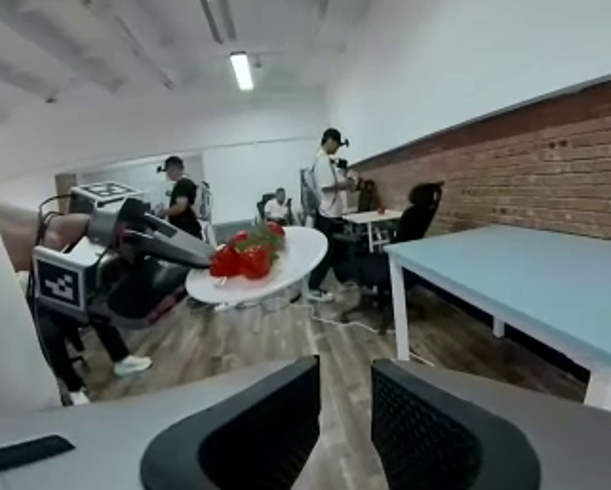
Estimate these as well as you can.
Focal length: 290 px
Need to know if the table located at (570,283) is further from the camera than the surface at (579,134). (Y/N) N.
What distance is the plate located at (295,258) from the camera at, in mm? 305 mm.
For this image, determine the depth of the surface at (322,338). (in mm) 2055 mm.
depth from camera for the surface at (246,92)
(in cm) 479.3 cm.
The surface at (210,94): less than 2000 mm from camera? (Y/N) N.
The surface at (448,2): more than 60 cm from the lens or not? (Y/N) Y.
